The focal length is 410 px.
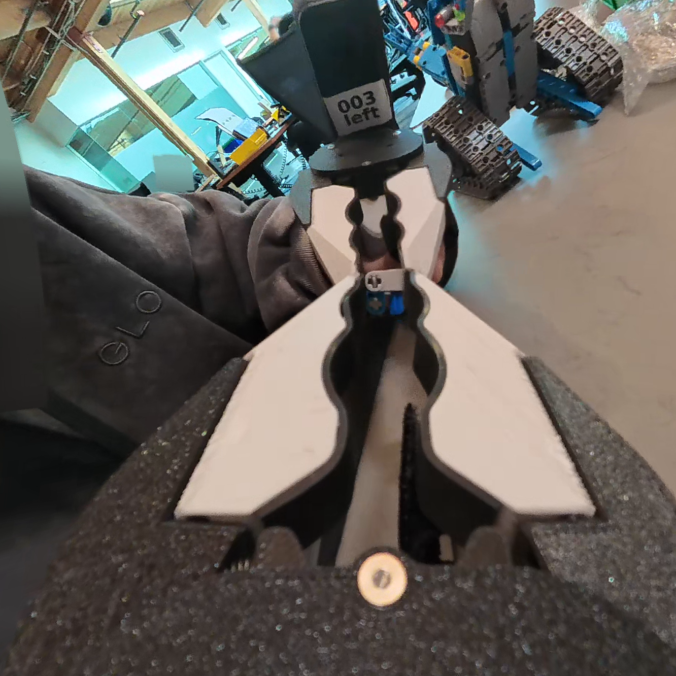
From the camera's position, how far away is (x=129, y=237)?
433 mm

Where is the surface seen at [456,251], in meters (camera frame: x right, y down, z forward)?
(0.098, -0.071, 0.318)

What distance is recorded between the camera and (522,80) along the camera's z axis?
0.33 meters

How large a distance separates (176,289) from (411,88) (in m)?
0.99

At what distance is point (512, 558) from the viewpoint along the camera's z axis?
0.203ft

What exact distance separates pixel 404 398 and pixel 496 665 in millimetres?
227

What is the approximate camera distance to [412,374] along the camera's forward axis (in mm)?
278

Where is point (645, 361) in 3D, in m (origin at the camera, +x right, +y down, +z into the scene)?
(0.141, 0.010, 0.172)

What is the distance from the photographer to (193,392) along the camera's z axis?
1.391 ft

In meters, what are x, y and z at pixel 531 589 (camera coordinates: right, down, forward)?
(0.024, 0.031, 0.049)

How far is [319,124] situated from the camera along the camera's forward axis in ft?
3.91

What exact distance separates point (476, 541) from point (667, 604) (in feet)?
0.08

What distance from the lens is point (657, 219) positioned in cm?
21.4

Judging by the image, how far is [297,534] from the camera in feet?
0.24

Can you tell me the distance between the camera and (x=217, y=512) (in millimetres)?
68

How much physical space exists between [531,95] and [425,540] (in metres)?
0.38
